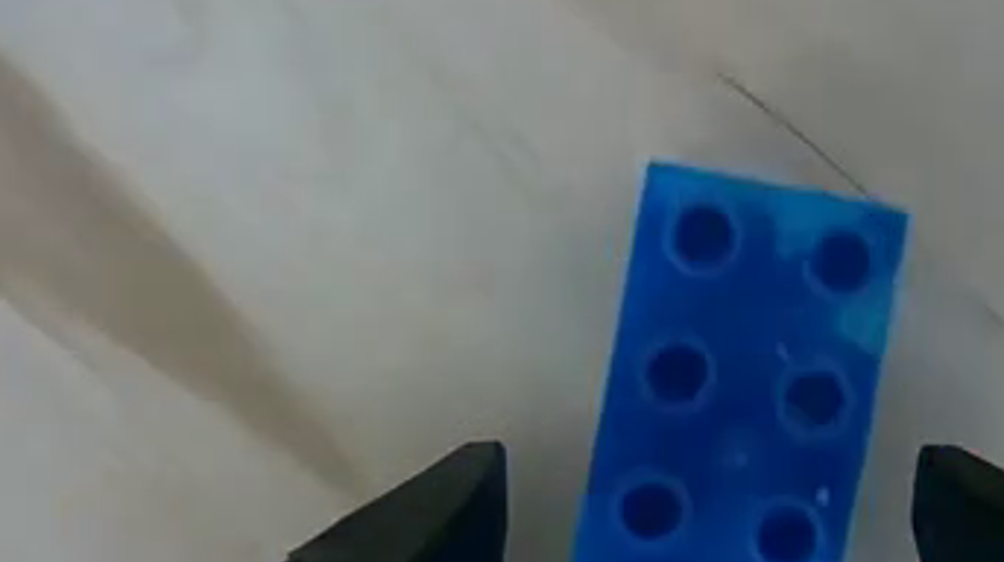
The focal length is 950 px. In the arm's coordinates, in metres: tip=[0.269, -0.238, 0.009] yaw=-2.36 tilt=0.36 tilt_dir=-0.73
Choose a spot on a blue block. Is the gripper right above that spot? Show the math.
Blue block: pixel (739, 443)
Going straight down, the gripper lands at: (727, 489)
Error right in the image ≈ 0.001 m
Error up in the image ≈ 0.006 m
Image right, in the arm's axes = (cos(yaw), sin(yaw)) = (cos(-2.36), sin(-2.36)) = (-0.710, -0.704)
Image up, in the arm's axes = (-sin(yaw), cos(yaw)) = (0.704, -0.710)
Move = error right · image right + error up · image up = 0.001 · (-0.710, -0.704) + 0.006 · (0.704, -0.710) = (0.004, -0.005) m
Target = tip + move = (0.269, -0.238) + (0.004, -0.005) = (0.273, -0.243) m
Distance to move = √(0.004² + (-0.005)²) = 0.006 m
Lined up (within 0.02 m)? 0.006 < 0.02, so yes
